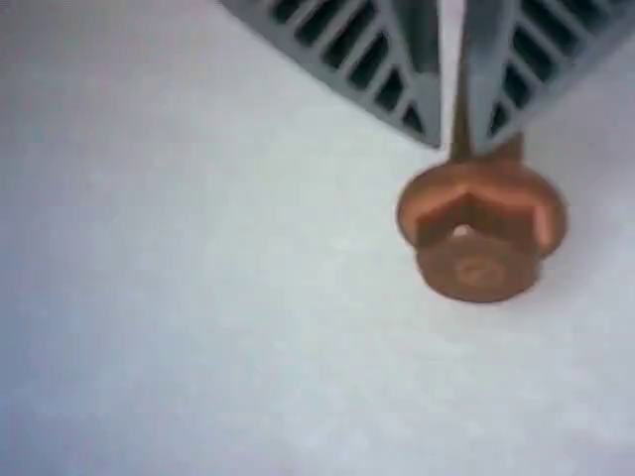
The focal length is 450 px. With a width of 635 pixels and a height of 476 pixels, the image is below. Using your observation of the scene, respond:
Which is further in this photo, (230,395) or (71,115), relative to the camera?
(230,395)

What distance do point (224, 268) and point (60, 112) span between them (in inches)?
2.92

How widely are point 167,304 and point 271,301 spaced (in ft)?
0.132

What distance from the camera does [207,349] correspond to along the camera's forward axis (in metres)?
0.186

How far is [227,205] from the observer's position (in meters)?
0.160

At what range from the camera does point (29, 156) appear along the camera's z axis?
0.475ft

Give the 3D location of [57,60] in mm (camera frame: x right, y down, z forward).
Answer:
(-78, -53, 134)

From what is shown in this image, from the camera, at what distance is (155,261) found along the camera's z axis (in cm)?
16.6

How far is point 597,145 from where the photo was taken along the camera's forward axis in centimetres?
16.4

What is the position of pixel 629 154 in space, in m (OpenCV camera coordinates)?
(0.116, -0.031, 0.167)

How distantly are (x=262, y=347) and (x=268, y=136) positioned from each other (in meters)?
0.089

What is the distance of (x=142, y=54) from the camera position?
136mm

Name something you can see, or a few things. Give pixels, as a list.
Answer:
- copper bolt [481, 233]

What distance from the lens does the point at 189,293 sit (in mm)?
173

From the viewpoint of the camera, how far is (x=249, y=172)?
0.155m

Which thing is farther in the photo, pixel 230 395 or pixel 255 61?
pixel 230 395

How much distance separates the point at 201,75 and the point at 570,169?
0.443 feet
